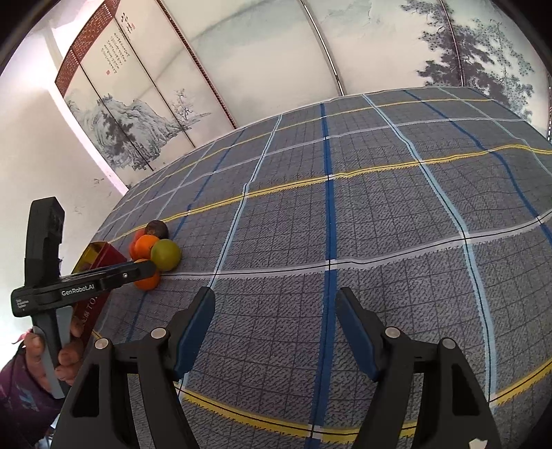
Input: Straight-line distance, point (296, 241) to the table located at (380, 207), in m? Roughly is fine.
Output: 0.08 m
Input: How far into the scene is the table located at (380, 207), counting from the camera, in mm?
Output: 160 mm
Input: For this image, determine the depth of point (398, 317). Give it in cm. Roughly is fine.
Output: 10 cm
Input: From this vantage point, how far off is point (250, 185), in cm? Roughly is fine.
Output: 27 cm
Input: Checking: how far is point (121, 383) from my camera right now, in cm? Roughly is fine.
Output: 5 cm
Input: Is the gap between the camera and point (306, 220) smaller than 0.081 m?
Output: No
